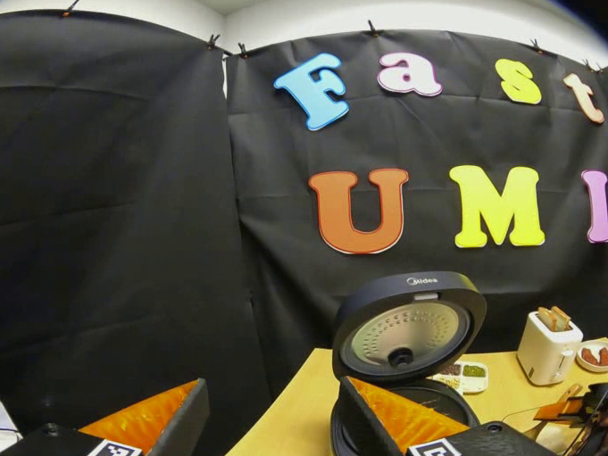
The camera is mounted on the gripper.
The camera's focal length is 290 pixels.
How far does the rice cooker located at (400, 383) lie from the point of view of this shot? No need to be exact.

Approx. 390 mm

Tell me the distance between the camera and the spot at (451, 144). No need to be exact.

Approx. 813 mm

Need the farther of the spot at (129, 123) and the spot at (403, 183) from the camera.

The spot at (403, 183)

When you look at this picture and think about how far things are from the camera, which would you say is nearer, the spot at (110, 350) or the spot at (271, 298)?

The spot at (110, 350)

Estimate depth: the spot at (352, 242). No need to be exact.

Approx. 880 mm

